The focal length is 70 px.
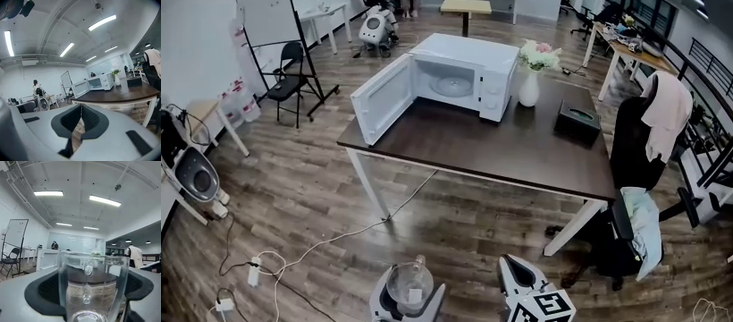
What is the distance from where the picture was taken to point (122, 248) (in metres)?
7.215

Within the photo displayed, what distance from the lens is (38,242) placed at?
5018 mm

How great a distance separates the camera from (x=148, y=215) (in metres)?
1.662

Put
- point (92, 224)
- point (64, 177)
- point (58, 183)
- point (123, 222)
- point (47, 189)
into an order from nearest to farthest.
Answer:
1. point (64, 177)
2. point (58, 183)
3. point (47, 189)
4. point (123, 222)
5. point (92, 224)

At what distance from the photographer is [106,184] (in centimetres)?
204.1

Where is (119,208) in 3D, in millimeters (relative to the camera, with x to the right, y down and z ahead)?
(2507, -2109, 3430)

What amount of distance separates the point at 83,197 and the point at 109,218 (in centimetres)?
303.3

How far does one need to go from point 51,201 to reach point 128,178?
14.964 ft

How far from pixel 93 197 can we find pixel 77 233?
182.08 inches

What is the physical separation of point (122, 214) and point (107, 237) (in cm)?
288.4

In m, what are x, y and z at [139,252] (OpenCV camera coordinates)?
(1.003, 0.215, 0.857)

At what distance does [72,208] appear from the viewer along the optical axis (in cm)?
440.1

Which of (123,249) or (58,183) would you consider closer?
(58,183)

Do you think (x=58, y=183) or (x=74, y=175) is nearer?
(x=74, y=175)

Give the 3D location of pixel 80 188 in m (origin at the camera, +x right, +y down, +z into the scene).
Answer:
(-0.112, -2.514, 2.589)

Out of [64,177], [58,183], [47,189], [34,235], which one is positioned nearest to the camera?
[64,177]

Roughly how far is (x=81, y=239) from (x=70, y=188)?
176.11 inches

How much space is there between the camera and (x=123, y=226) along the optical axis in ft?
11.809

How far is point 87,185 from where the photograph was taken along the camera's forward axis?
2368 millimetres

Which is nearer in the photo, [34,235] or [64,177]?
[64,177]

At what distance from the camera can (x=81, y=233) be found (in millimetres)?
6495

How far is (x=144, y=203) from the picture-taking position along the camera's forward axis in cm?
177.1

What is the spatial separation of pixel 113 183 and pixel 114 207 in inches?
71.59
